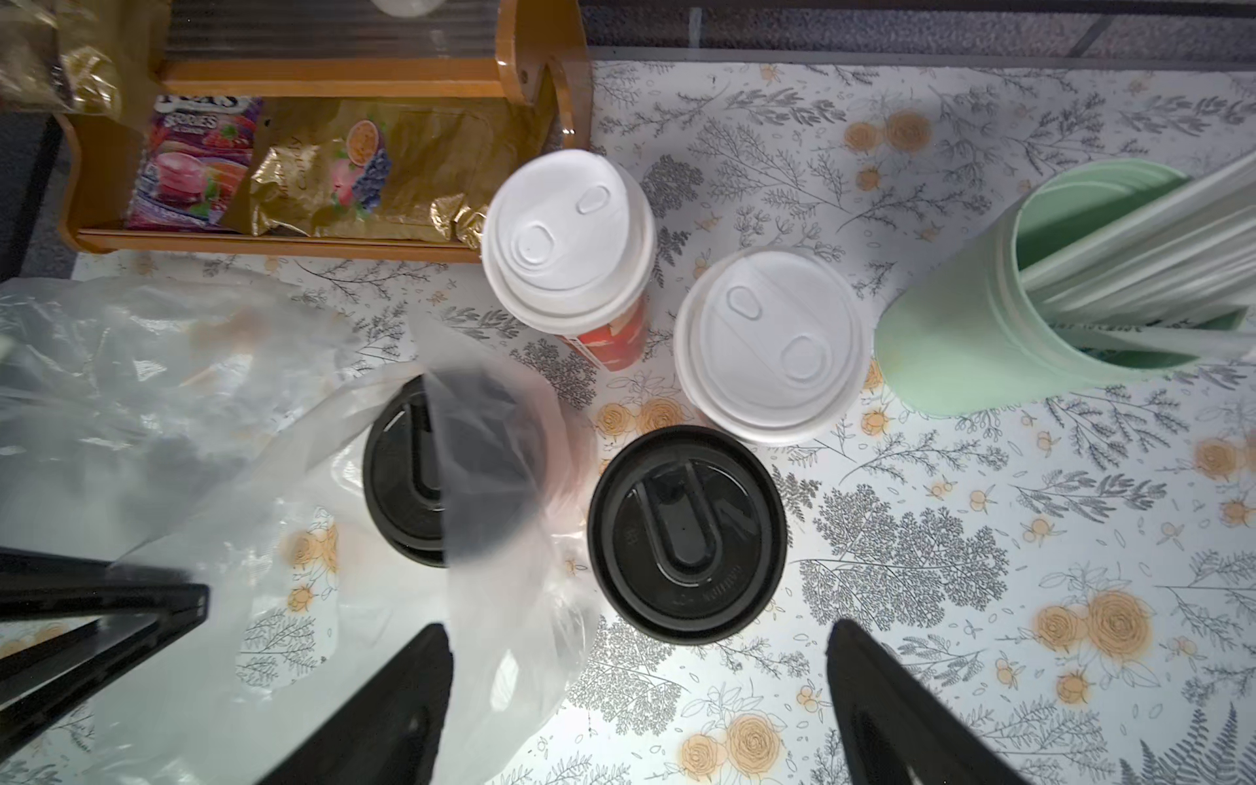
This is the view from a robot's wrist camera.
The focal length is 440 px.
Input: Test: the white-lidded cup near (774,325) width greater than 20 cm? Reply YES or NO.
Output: NO.
